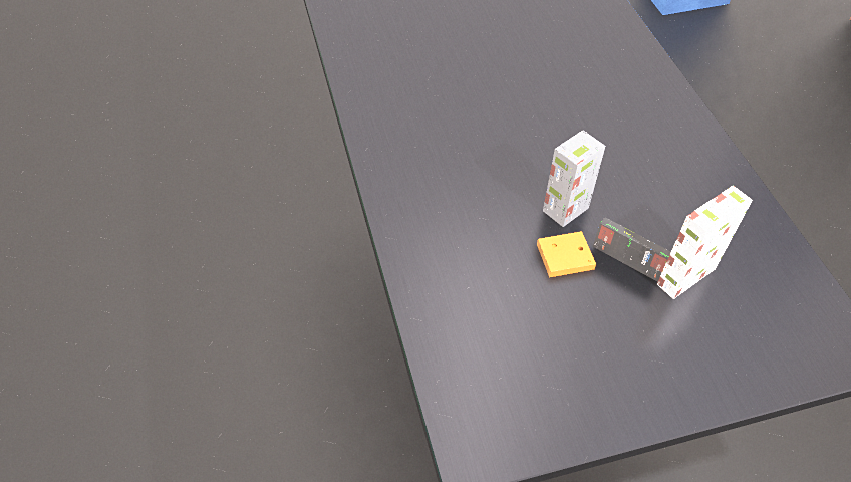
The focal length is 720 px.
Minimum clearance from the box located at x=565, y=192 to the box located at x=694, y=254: 175 millimetres
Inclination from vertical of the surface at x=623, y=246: 0°
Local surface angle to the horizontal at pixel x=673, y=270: 90°
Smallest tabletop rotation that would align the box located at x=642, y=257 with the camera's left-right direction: 37°
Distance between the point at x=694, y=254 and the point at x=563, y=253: 207 millimetres
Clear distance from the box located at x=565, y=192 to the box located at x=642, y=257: 56 millimetres
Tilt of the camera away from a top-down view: 38°
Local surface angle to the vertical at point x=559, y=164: 0°
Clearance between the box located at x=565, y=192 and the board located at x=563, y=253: 25 millimetres
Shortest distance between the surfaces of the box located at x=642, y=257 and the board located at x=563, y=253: 13 millimetres
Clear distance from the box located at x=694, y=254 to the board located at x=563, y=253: 98 millimetres
